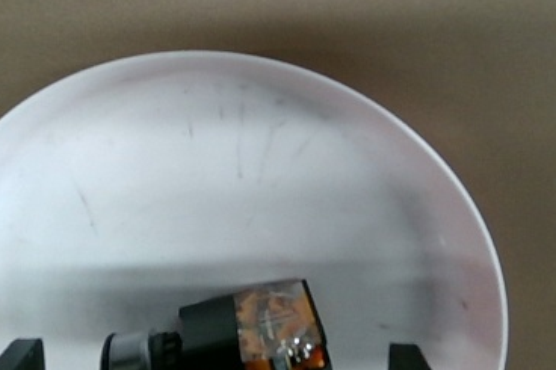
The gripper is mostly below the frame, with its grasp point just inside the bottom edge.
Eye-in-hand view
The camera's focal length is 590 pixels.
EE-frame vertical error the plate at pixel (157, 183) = 44mm up.
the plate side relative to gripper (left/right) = Left.
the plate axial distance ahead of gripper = 31mm.
